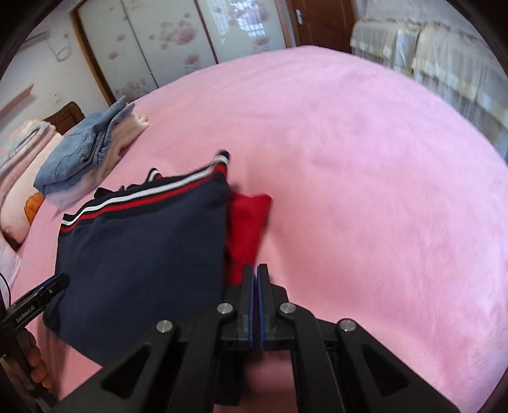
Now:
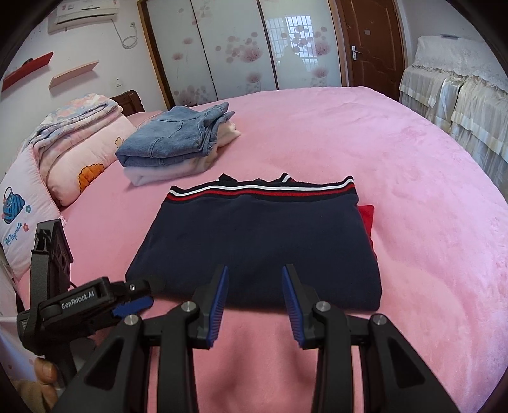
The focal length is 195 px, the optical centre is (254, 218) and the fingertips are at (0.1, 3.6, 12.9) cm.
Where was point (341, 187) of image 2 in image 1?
[207, 173]
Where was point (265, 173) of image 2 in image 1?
[142, 173]
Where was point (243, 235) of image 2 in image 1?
[92, 273]
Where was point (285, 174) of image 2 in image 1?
[153, 170]
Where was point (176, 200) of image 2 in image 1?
[66, 231]
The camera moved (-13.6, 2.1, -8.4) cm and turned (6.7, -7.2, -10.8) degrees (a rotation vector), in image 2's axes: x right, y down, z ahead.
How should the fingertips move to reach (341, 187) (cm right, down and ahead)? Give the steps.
Match in image 1: (207, 173)
Lens distortion: too large to triangulate
Estimated depth ≈ 25.1 cm
Right of the camera ≈ 12.2 cm
Down from the camera ≈ -4.4 cm
From the fingertips = (right, down, depth) − fingertips = (12.2, -4.4, 25.1) − (0.1, 3.6, 12.9) = (12.1, -8.0, 12.2) cm
Would closing now pinch that exact spot? no
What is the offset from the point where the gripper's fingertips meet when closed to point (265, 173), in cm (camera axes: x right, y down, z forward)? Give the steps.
Match in image 1: (142, 173)
Lens distortion: too large to triangulate
Estimated depth ≈ 36.0 cm
Right of the camera ≈ 2.0 cm
Down from the camera ≈ -8.5 cm
From the fingertips = (right, down, depth) − fingertips = (2.0, -8.5, 36.0) − (0.1, 3.6, 12.9) = (1.9, -12.1, 23.1) cm
Would closing now pinch that exact spot? no
